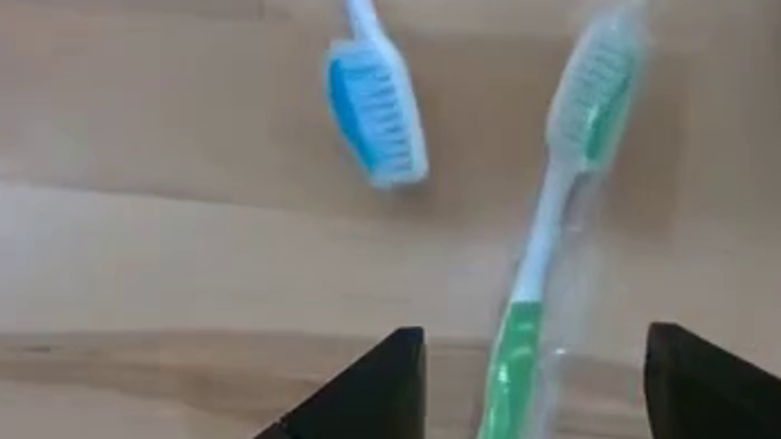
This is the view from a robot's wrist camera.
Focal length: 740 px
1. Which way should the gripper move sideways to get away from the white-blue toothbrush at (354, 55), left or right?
right
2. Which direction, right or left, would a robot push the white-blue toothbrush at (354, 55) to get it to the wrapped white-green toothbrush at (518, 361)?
right
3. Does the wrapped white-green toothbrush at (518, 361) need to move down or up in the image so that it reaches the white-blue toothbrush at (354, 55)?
up
